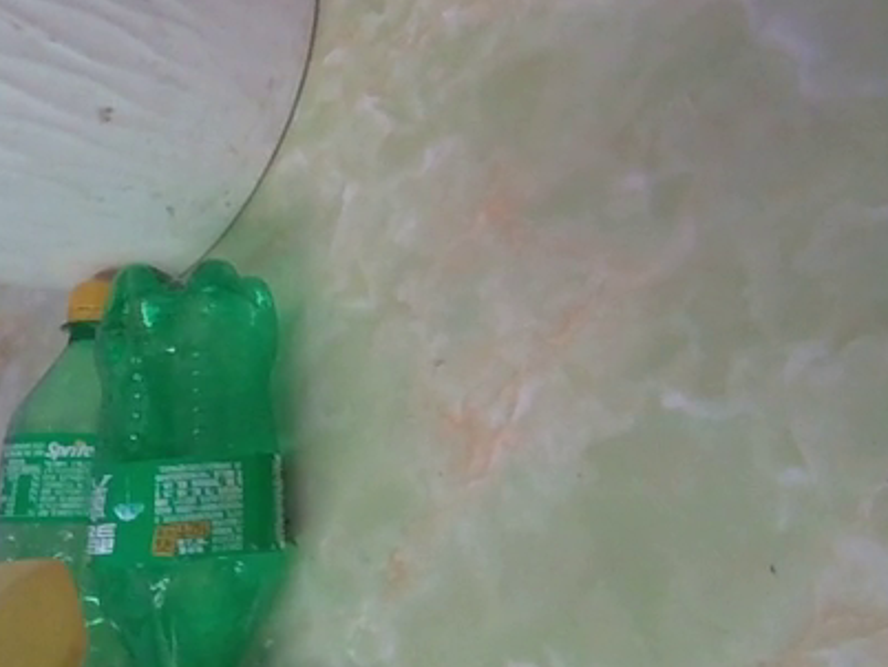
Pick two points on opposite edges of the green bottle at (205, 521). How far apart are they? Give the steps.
Actual span ≈ 5.9 cm
Edges: (90, 526), (282, 518)
Span in the image = √((282 - 90)² + (526 - 518)²) = 192 px
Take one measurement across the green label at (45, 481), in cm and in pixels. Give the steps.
Actual span ≈ 3.0 cm
Edges: (45, 433), (45, 520)
Span in the image = 520 - 433 = 87 px
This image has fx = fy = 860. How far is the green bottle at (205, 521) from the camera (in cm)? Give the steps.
Depth = focal length × actual span / span in the image = 860 × 5.9 / 192 = 26.4 cm
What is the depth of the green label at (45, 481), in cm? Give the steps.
Depth = focal length × actual span / span in the image = 860 × 3.0 / 87 = 29.7 cm
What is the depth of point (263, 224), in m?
0.351
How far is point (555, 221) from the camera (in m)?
0.260
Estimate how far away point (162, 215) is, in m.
0.340
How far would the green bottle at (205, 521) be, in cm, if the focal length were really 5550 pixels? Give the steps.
Depth = focal length × actual span / span in the image = 5550 × 5.9 / 192 = 170.5 cm
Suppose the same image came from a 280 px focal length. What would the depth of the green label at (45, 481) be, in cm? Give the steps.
Depth = focal length × actual span / span in the image = 280 × 3.0 / 87 = 9.7 cm
